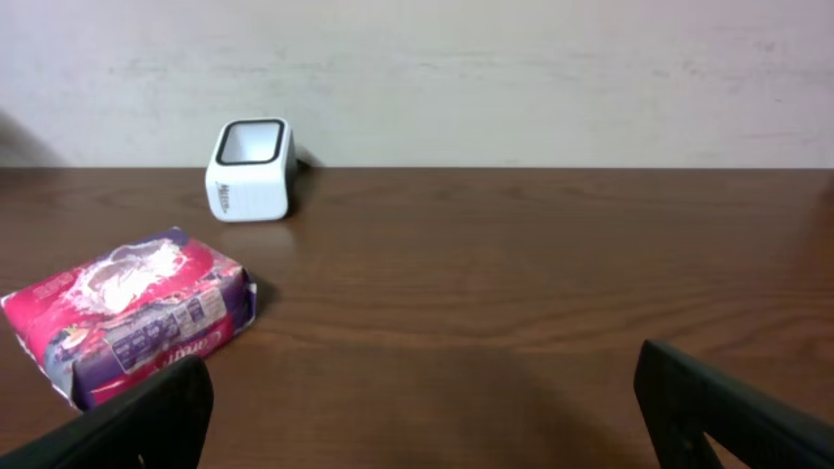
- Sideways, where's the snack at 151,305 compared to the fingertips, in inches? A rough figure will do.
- Should be 7 inches to the left.
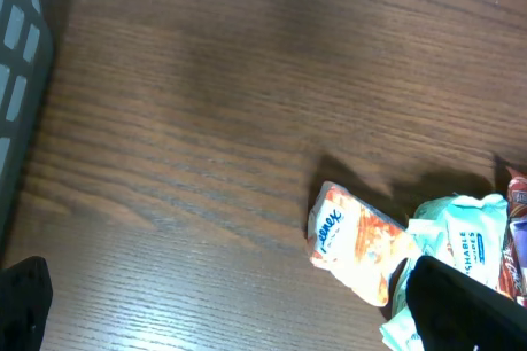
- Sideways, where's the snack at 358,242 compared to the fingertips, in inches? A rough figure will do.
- Should be 3 inches to the right.
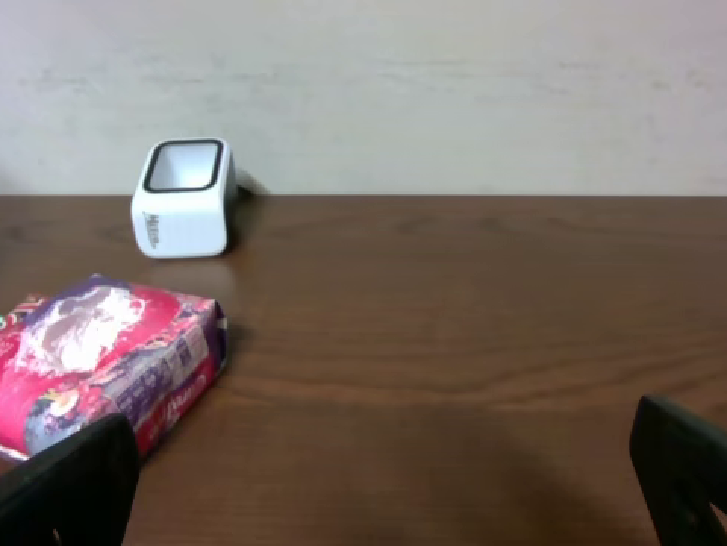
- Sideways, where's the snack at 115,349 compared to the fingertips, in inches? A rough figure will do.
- Should be 6 inches to the left.
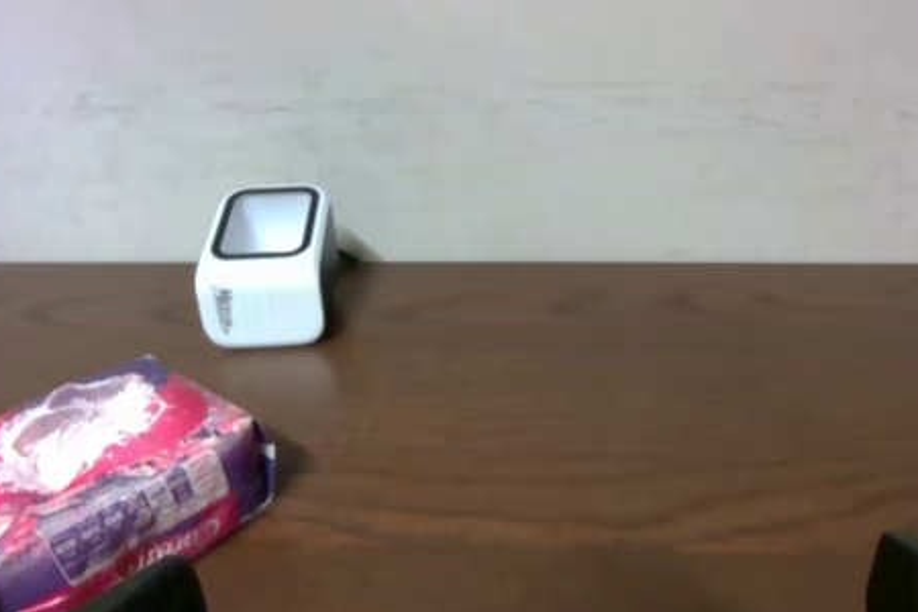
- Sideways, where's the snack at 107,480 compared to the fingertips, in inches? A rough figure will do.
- Should be 7 inches to the left.
